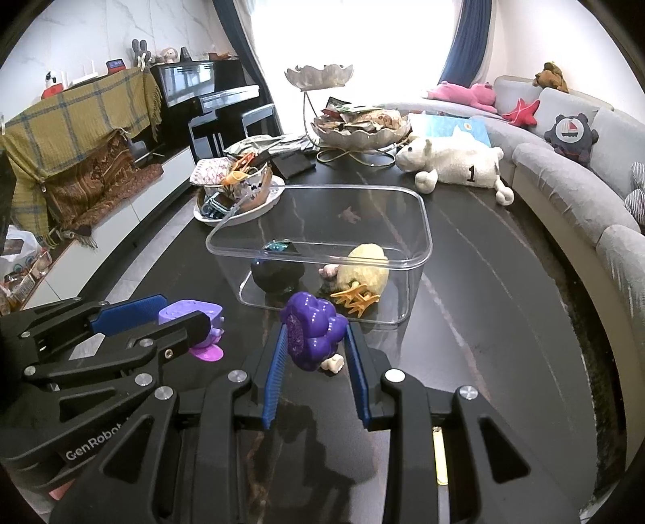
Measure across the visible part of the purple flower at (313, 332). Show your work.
Real size: about 3.4 cm
Opposite edges: (286, 304), (333, 354)
Apparent size = sqrt((333 - 286)^2 + (354 - 304)^2) = 69 px
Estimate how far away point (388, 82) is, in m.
2.01
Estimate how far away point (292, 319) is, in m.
0.12
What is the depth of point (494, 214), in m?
0.39
